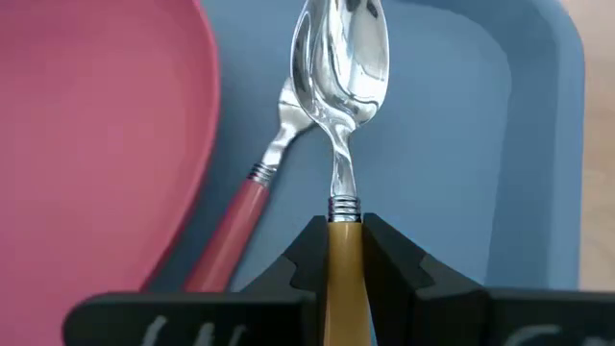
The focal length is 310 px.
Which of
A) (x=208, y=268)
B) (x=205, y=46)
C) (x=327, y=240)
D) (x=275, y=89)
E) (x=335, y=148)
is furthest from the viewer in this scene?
(x=275, y=89)

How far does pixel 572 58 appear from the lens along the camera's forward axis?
0.462 ft

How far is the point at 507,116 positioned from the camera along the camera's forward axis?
157 millimetres

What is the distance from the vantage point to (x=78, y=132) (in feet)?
0.545

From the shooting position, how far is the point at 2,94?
18.3 cm

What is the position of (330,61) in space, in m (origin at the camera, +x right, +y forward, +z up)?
(0.007, 0.104, 0.038)

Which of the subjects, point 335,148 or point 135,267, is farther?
point 135,267

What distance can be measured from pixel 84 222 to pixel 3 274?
3.9 centimetres

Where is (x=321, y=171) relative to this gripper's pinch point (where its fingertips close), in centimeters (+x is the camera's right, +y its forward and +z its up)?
(-0.4, 4.3, 2.0)

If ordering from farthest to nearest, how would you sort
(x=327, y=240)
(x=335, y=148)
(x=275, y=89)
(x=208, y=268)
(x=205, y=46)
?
(x=275, y=89)
(x=205, y=46)
(x=208, y=268)
(x=335, y=148)
(x=327, y=240)

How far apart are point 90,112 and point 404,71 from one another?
175 millimetres

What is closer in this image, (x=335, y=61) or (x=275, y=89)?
(x=335, y=61)

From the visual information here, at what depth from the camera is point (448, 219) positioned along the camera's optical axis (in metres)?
0.140

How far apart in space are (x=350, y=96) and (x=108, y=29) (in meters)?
0.170

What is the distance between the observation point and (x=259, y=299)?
3.5 centimetres

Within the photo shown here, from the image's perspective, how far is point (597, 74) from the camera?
156mm

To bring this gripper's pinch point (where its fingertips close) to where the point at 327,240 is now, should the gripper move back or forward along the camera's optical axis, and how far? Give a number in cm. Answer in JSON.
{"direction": "back", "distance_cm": 2.3}

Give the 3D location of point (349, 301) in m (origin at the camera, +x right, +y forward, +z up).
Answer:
(0.011, 0.088, -0.036)

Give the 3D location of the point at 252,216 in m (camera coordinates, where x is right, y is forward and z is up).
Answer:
(-0.025, 0.136, -0.018)

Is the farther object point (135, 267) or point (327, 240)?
point (135, 267)

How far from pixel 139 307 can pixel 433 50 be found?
188mm

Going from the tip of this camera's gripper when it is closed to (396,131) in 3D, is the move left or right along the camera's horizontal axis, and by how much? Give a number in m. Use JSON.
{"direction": "right", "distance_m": 0.034}

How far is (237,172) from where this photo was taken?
0.157 m

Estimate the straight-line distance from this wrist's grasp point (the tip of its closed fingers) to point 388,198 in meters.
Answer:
0.046

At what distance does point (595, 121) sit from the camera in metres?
0.141

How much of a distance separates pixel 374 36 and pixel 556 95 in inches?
3.77

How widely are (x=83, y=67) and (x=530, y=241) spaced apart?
0.248m
